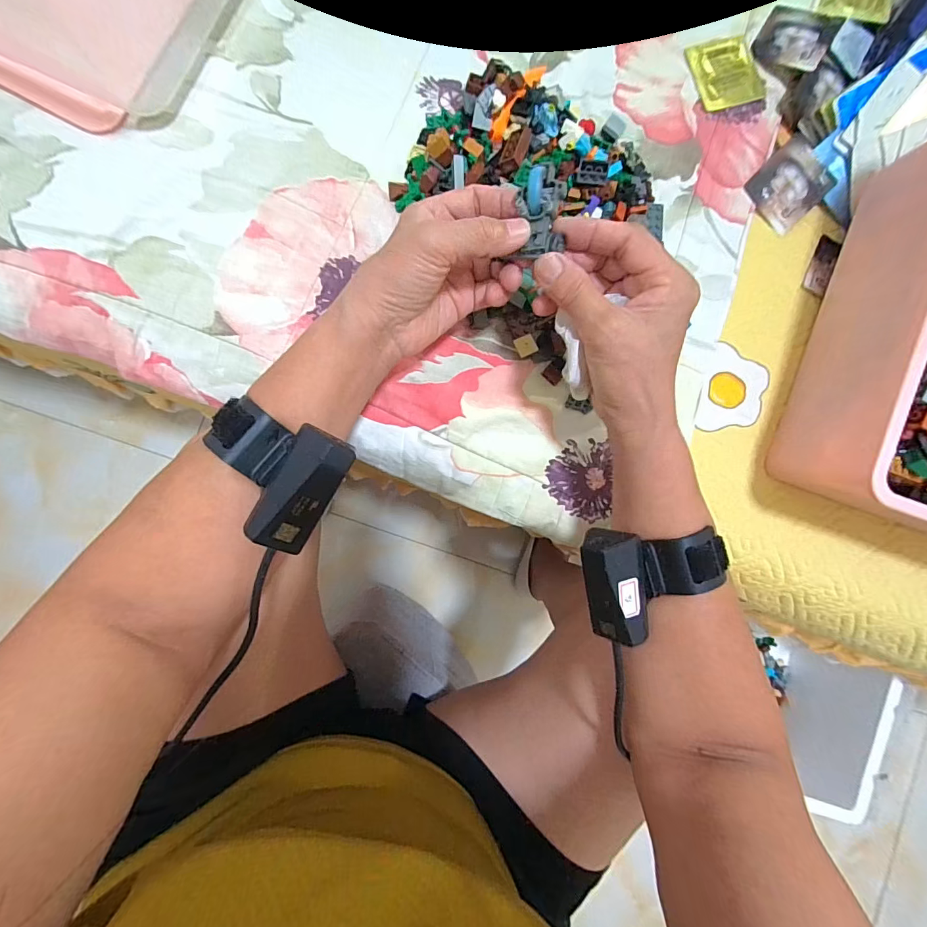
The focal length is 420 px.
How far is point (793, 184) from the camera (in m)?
0.378
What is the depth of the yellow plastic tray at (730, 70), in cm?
38.8
